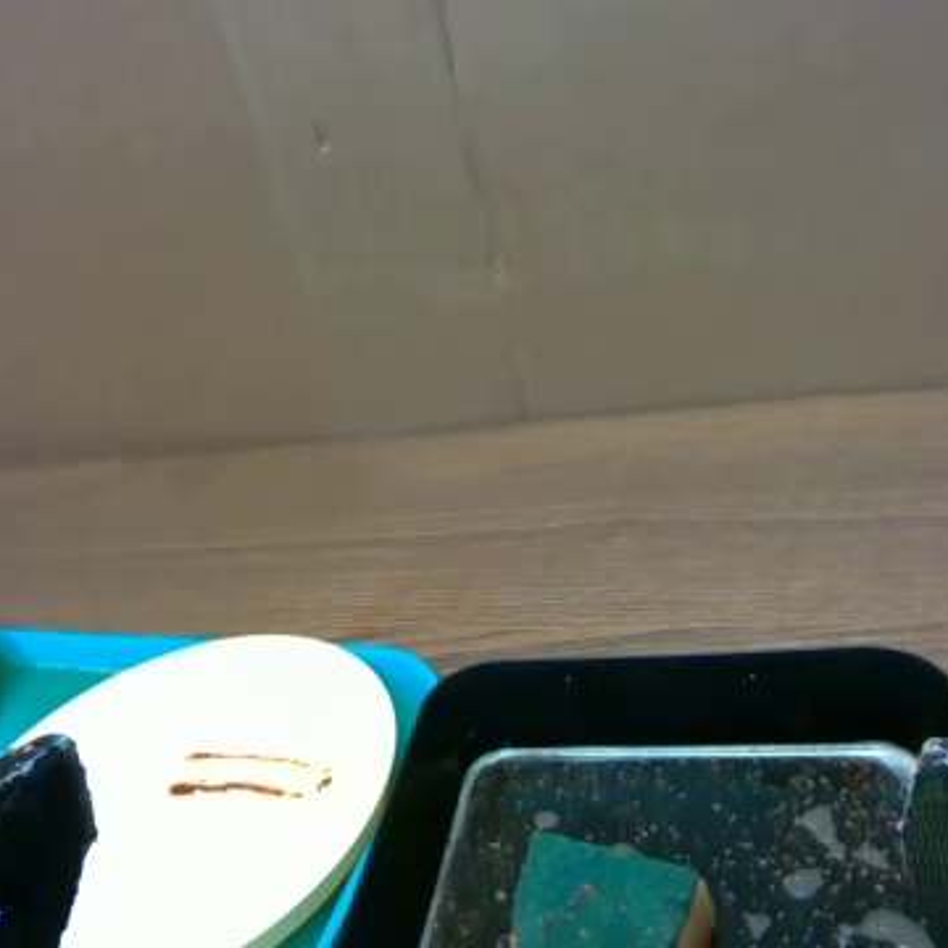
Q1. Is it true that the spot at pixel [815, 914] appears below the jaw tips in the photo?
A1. yes

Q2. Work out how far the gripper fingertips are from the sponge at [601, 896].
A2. about 7.2 in

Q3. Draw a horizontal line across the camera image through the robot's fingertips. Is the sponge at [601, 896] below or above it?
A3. below

